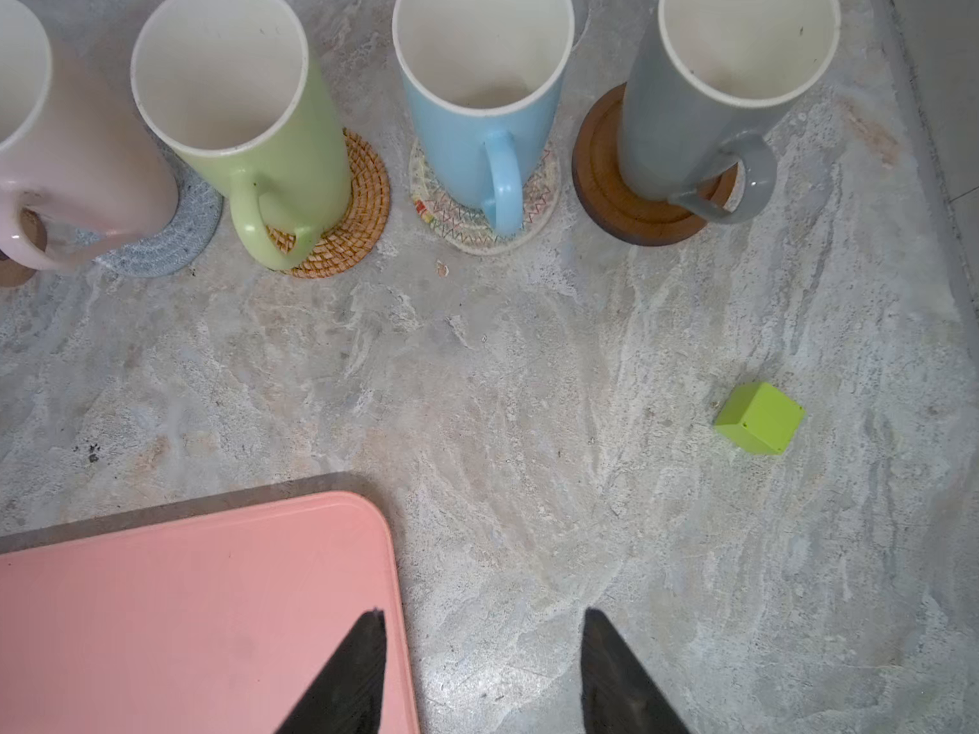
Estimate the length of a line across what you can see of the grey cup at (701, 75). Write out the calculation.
Physical size ≈ 7.5 cm
Edge pixels: (637, 52), (792, 108)
Apparent size = √((792 − 637)² + (108 − 52)²) = 165 px
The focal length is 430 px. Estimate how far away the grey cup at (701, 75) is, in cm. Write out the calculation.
Distance from the camera = focal length × physical size ÷ apparent size = 430 × 7.5 ÷ 165 = 19.5 cm
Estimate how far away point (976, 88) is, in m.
0.320
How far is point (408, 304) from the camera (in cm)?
29.7
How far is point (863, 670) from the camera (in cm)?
26.7
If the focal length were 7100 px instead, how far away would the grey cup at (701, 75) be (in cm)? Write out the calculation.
Distance from the camera = focal length × physical size ÷ apparent size = 7100 × 7.5 ÷ 165 = 322.7 cm
